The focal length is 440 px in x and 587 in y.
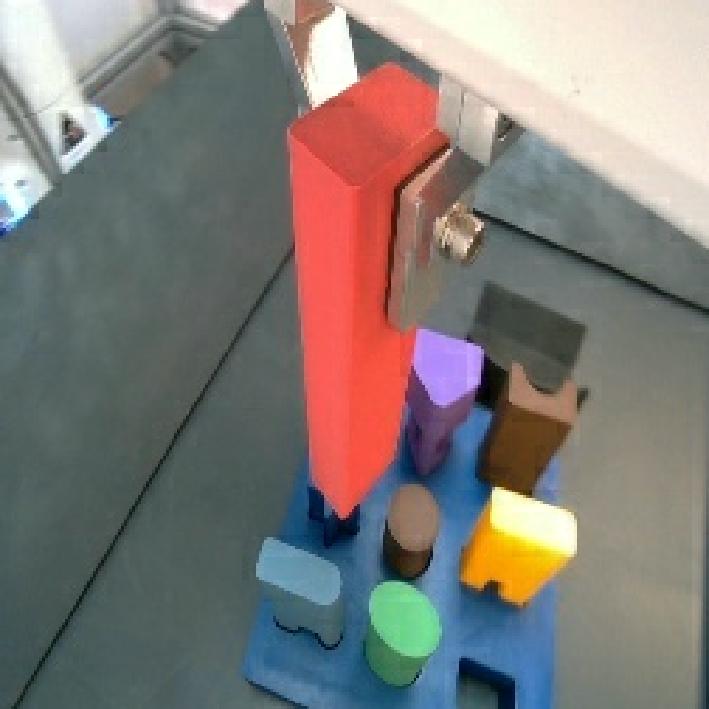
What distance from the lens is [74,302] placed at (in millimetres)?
407

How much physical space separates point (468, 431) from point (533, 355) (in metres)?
0.15

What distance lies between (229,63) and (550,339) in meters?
0.47

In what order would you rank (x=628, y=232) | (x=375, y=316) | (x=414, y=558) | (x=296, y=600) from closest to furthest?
(x=375, y=316) < (x=296, y=600) < (x=414, y=558) < (x=628, y=232)

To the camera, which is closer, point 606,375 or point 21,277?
point 21,277

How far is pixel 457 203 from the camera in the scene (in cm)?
12.0

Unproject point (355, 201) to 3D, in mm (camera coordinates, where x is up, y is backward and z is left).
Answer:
(30, -116, 0)

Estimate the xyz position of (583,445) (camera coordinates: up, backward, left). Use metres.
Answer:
(-0.074, -0.475, -0.246)

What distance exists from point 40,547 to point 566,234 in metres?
0.65

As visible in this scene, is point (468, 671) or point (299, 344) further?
point (299, 344)

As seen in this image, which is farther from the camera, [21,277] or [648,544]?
[648,544]

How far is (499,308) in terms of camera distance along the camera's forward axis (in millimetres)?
529

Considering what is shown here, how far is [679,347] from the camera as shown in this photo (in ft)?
1.76

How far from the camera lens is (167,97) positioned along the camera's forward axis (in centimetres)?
48.7

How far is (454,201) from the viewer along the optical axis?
12.0cm

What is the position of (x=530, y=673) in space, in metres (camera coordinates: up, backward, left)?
(-0.182, -0.332, -0.133)

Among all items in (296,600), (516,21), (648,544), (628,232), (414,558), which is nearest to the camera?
(516,21)

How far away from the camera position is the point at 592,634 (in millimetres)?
391

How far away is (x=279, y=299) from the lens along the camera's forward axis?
0.56m

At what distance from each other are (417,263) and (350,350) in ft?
0.12

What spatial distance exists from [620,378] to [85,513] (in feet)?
1.90

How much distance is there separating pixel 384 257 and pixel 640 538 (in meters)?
0.43

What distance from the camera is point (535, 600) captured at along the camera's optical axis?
0.36 meters
